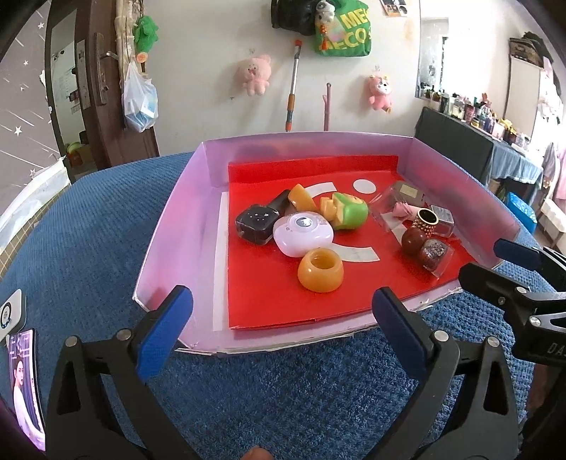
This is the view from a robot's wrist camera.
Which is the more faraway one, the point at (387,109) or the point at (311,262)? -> point at (387,109)
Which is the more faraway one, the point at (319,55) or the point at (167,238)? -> point at (319,55)
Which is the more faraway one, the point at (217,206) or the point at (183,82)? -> point at (183,82)
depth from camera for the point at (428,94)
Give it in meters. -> 1.098
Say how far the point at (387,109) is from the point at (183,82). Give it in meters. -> 1.256
